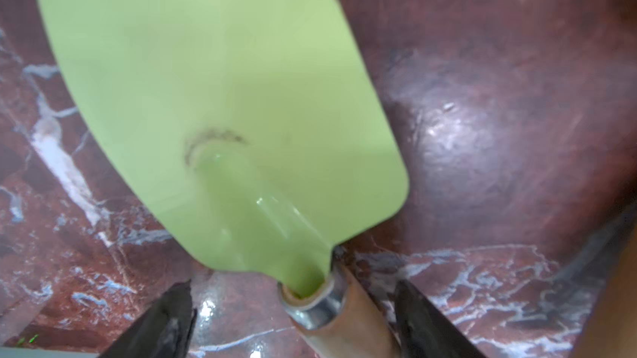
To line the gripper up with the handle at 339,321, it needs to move 1.5 cm right.
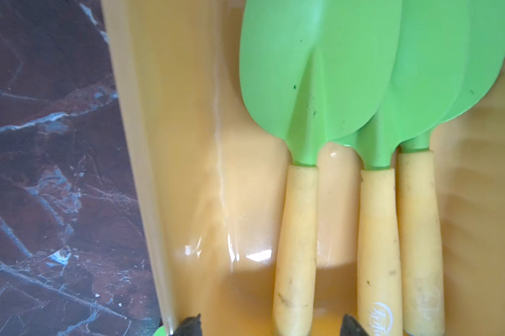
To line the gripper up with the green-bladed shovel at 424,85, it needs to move 7.3 cm right.
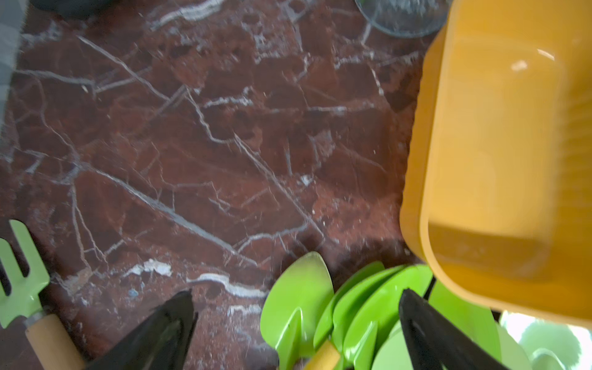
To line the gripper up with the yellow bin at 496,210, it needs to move 20.1 cm right.
